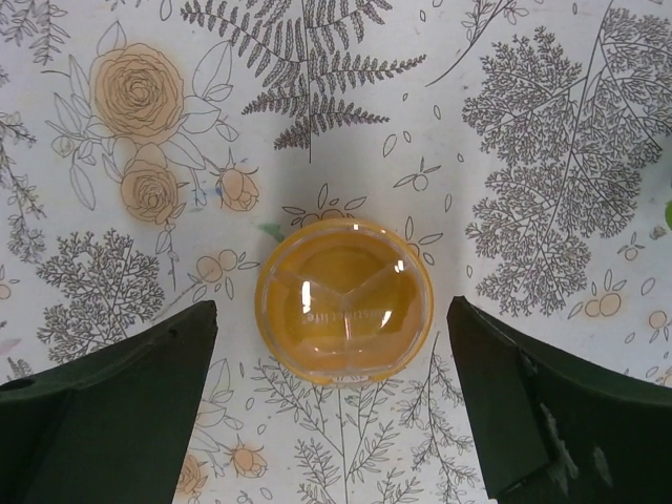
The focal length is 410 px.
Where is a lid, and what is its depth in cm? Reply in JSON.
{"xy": [347, 303], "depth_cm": 18.3}
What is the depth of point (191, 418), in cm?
12.5
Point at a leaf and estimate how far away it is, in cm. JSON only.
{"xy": [112, 39], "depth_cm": 16.7}
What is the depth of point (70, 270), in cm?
19.1
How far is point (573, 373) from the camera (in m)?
0.082
